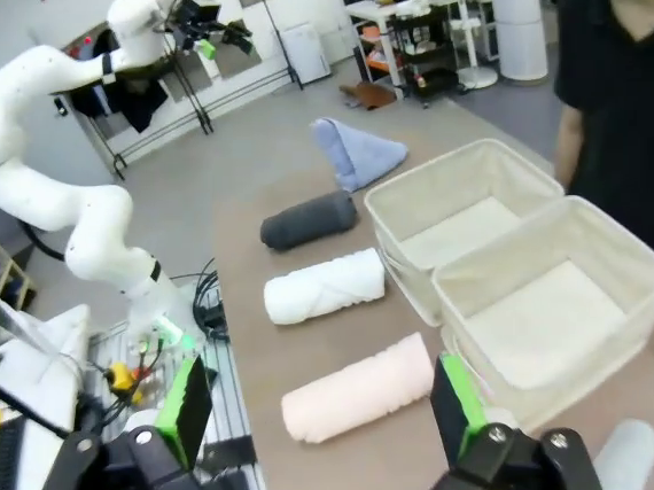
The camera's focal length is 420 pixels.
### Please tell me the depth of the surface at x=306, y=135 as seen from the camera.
3151 millimetres

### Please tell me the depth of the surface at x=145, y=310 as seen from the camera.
922 millimetres

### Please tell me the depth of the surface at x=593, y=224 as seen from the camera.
541 millimetres

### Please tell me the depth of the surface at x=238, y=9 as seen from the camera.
3524 millimetres

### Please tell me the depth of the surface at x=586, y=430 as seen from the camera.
442 millimetres

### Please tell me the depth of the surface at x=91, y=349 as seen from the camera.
1052 millimetres

